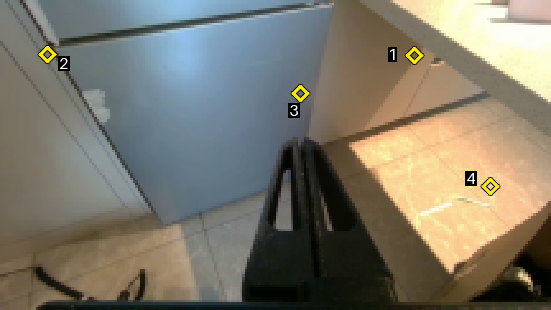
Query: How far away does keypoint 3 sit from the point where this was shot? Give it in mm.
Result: 882 millimetres
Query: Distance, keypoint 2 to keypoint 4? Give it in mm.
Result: 1770 millimetres
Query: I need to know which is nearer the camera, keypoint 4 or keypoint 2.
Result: Keypoint 2
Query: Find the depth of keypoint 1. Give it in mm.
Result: 1118 millimetres
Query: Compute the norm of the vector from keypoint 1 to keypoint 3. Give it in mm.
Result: 577 millimetres
